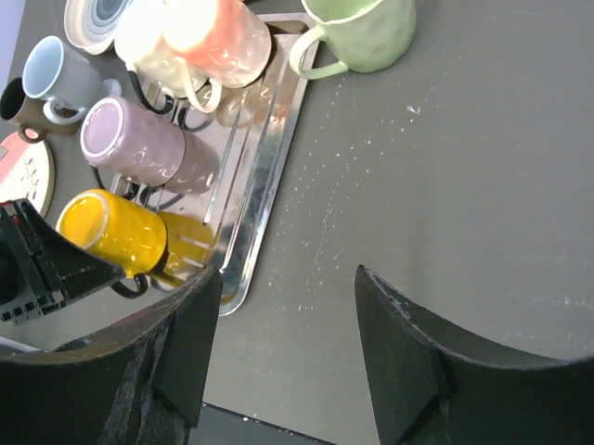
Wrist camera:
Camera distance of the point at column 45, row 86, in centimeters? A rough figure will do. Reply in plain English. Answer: From where the picture was taken, the point at column 45, row 86 is about 48 centimeters away.
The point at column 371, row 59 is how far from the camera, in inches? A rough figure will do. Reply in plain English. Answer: Measured from the camera, the point at column 371, row 59 is 13 inches away.
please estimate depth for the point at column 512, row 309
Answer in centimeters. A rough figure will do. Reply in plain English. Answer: The camera sees the point at column 512, row 309 at a depth of 28 centimeters.
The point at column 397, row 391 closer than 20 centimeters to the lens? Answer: Yes
